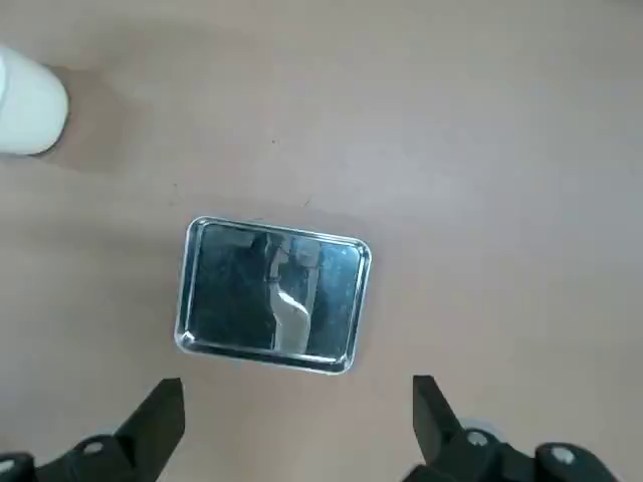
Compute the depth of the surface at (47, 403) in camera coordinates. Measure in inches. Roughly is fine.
23 in
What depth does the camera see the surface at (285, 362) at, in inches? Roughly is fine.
23 in
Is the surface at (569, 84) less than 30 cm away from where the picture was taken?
nope
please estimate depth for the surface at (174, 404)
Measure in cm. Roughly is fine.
13 cm
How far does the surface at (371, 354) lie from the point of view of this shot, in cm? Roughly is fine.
59 cm
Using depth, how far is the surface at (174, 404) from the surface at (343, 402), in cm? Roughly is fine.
51 cm
